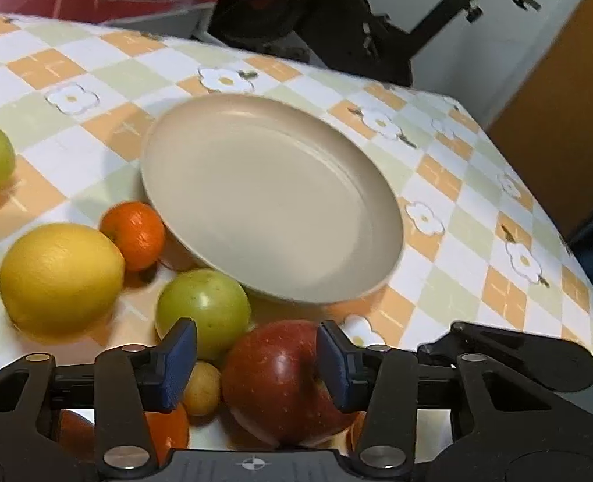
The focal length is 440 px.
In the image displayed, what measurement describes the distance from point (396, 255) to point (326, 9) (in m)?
1.15

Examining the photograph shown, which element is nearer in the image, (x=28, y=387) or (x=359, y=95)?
(x=28, y=387)

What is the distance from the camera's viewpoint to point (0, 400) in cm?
7.4

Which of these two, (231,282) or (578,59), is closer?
(231,282)

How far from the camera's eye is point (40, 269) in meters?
0.16

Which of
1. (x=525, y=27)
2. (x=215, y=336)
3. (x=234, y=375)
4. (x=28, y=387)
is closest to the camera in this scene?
(x=28, y=387)

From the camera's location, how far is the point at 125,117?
312 millimetres

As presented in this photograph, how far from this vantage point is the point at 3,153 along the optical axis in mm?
207

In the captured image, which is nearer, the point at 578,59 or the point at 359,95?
the point at 359,95

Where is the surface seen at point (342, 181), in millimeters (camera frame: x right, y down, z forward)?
(39, -50, 362)

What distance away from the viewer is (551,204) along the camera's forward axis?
86.6 cm

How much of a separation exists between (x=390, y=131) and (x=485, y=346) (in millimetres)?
319

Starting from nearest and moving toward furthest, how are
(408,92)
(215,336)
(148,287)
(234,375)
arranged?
(234,375), (215,336), (148,287), (408,92)

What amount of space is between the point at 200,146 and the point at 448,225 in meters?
0.24

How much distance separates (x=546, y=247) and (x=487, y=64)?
42.16 inches

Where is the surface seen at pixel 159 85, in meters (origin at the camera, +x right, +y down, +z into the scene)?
(-0.119, -0.138, 0.356)

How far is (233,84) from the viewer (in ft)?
1.33

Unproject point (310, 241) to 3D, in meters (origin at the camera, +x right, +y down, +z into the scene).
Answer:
(0.010, 0.000, 0.306)

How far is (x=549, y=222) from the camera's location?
0.52 metres

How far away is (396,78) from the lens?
1.22 metres

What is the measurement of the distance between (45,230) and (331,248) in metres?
0.20

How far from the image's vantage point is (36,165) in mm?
248

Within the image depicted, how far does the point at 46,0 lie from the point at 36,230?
2.701ft
